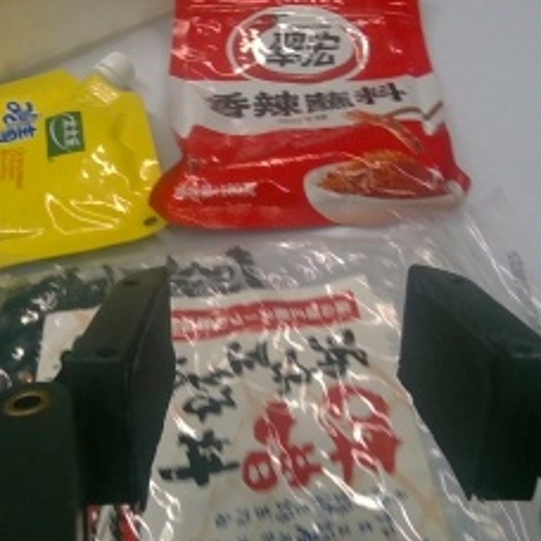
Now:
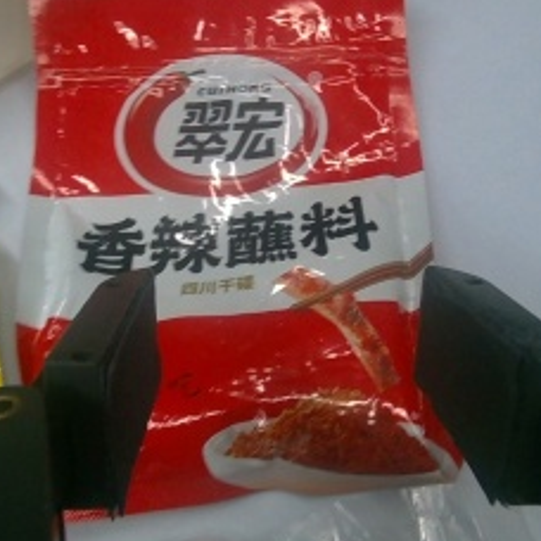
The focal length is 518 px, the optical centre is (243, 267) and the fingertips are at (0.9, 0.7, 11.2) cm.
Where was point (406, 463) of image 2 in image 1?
[433, 190]
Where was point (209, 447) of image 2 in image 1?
[308, 179]
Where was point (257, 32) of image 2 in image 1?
out of view
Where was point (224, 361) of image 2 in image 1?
[310, 144]
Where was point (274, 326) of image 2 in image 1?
[343, 130]
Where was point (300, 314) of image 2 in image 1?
[360, 125]
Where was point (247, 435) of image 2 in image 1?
[332, 173]
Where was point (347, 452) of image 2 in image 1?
[395, 183]
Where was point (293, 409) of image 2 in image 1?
[361, 158]
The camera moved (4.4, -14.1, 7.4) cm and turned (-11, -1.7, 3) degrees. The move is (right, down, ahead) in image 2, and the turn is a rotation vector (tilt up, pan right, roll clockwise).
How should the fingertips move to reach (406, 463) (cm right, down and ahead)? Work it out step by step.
Match in image 1: (433, 190)
Lens distortion: small
Corrected for the turn = (433, 190) rotated by (11, 1.7, -3) degrees = (454, 71)
Parallax in y = 71 - 463 = -392 px
Pixels from centre = 71 - 267 = -196 px
Depth = (focal length * move down - pixels from centre * move ahead) / parallax = (518 * (-14.1) - (-196) * 7.4) / (-392) = (-7303.8 - (-1450.4)) / (-392) = -5853.4 / (-392) = 14.9 cm
Right of the camera = (x - centre x) * depth / focal length = (406 - 243) * 14.9 / 518 = 4.7 cm
Down from the camera = (y - centre y) * depth / focal length = (463 - 267) * 14.9 / 518 = 5.6 cm
Offset = (right, down, depth) - fingertips = (4.7, 5.6, 14.9) - (0.9, 0.7, 11.2) = (3.8, 4.9, 3.7) cm
Between the fingers? no
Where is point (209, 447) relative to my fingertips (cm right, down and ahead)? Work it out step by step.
Match in image 1: (308, 179)
Lens distortion: small
Corrected for the turn = (308, 179) rotated by (11, 1.7, -3) degrees = (320, 67)
Parallax in y = 67 - 447 = -380 px
Pixels from centre = 67 - 267 = -200 px
Depth = (focal length * move down - pixels from centre * move ahead) / parallax = (518 * (-14.1) - (-200) * 7.4) / (-380) = (-7303.8 - (-1480)) / (-380) = -5823.8 / (-380) = 15.3 cm
Right of the camera = (x - centre x) * depth / focal length = (209 - 243) * 15.3 / 518 = -1.0 cm
Down from the camera = (y - centre y) * depth / focal length = (447 - 267) * 15.3 / 518 = 5.3 cm
Offset = (right, down, depth) - fingertips = (-1.0, 5.3, 15.3) - (0.9, 0.7, 11.2) = (-1.9, 4.6, 4.1) cm
Between the fingers? no
